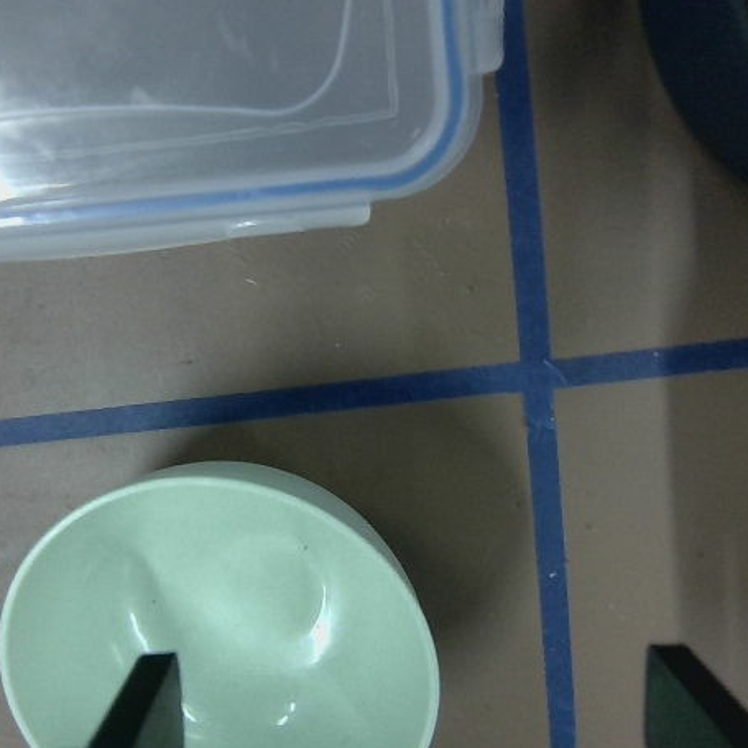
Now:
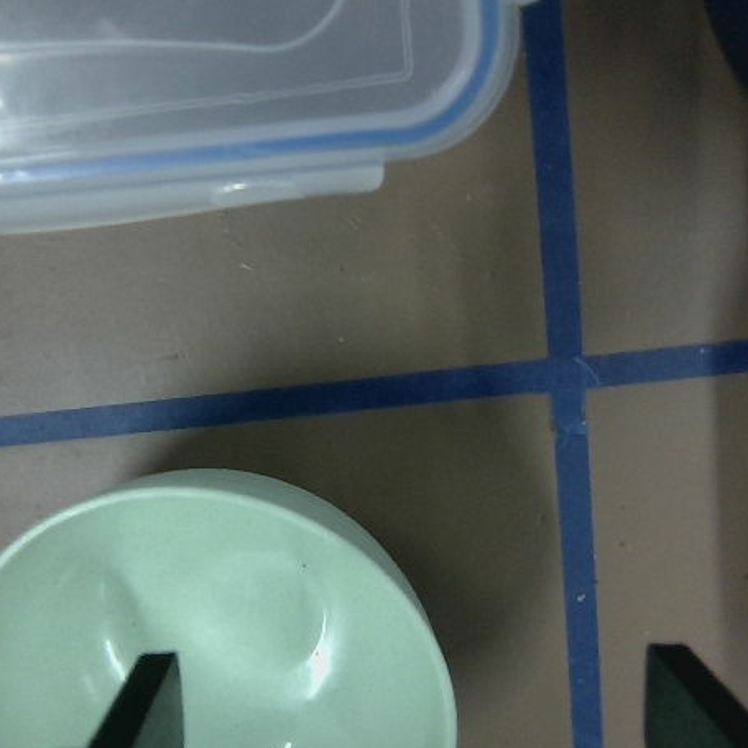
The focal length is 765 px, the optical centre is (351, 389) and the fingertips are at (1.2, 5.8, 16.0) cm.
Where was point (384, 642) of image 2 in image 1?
[377, 616]
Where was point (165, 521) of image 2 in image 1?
[181, 509]
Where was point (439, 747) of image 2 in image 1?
[424, 710]
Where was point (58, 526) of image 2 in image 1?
[87, 515]
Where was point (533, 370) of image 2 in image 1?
[507, 372]
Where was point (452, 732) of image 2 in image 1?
[436, 697]
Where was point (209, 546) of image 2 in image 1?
[221, 530]
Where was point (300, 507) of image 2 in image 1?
[302, 494]
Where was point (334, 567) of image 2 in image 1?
[333, 549]
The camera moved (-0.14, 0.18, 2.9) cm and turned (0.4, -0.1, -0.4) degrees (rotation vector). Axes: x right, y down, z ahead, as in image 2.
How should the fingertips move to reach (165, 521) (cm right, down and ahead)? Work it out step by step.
In image 1: (181, 509)
Lens distortion: small
Without the rotation = (181, 509) rotated by (-0.4, 0.1, 0.4) degrees = (181, 513)
Shift in x = 181 - 165 = 16 px
Pixels from centre = 181 - 351 = -170 px
Depth = (focal length * move right - pixels from centre * move ahead) / shift = (765 * (-0.14) - (-170) * 2.9) / 16 = (-107.1 - (-493)) / 16 = 385.9 / 16 = 24.1 cm
Right of the camera = (x - centre x) * depth / focal length = (165 - 351) * 24.1 / 765 = -5.9 cm
Down from the camera = (y - centre y) * depth / focal length = (521 - 389) * 24.1 / 765 = 4.2 cm
Offset = (right, down, depth) - fingertips = (-5.9, 4.2, 24.1) - (1.2, 5.8, 16.0) = (-7.1, -1.6, 8.1) cm
Between the fingers? no
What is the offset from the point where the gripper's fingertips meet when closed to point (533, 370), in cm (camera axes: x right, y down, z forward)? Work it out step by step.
In image 1: (507, 372)
Lens distortion: small
Without the rotation = (507, 372) rotated by (-0.4, 0.1, 0.4) degrees = (508, 378)
Shift in x = 508 - 533 = -25 px
Pixels from centre = 508 - 351 = 157 px
Depth = (focal length * move right - pixels from centre * move ahead) / shift = (765 * (-0.14) - 157 * 2.9) / (-25) = (-107.1 - 455.3) / (-25) = -562.4 / (-25) = 22.5 cm
Right of the camera = (x - centre x) * depth / focal length = (533 - 351) * 22.5 / 765 = 5.4 cm
Down from the camera = (y - centre y) * depth / focal length = (370 - 389) * 22.5 / 765 = -0.6 cm
Offset = (right, down, depth) - fingertips = (5.4, -0.6, 22.5) - (1.2, 5.8, 16.0) = (4.2, -6.4, 6.5) cm
Between the fingers? no
